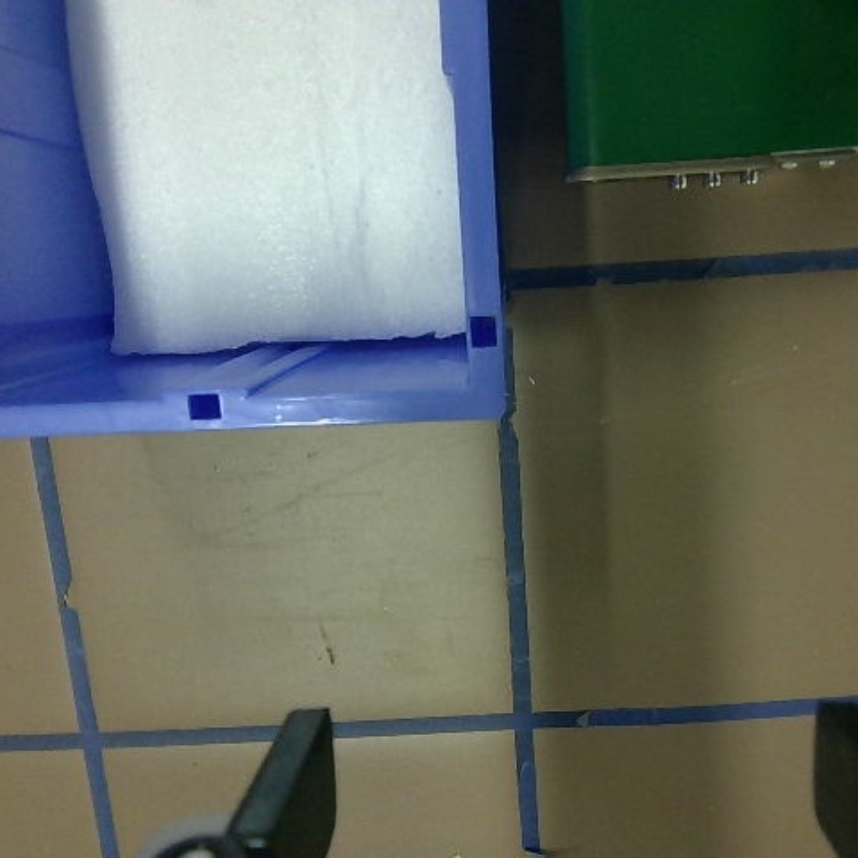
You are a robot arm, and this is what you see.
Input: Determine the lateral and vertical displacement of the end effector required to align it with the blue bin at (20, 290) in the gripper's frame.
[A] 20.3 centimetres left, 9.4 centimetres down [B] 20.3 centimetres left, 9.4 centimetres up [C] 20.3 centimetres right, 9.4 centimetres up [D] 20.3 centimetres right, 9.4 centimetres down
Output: [B]
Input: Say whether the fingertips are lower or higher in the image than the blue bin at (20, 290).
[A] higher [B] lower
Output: [B]
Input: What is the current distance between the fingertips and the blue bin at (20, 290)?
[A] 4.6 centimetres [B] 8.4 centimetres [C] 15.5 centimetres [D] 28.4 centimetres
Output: [D]
